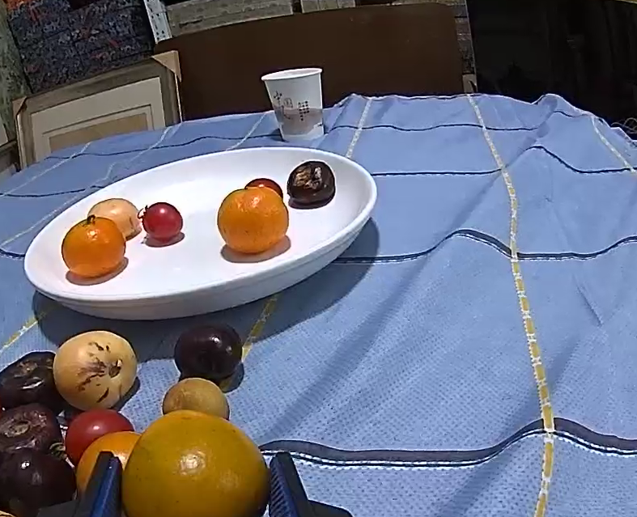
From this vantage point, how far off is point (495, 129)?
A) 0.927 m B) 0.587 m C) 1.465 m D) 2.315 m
B) 0.587 m
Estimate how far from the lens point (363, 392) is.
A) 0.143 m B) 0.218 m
B) 0.218 m
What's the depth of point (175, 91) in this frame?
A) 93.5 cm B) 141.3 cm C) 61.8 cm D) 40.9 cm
B) 141.3 cm
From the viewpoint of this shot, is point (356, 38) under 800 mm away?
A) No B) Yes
A) No
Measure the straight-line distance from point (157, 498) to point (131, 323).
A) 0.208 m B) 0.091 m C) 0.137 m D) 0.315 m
A) 0.208 m
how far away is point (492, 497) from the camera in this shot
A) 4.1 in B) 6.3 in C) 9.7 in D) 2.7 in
B) 6.3 in
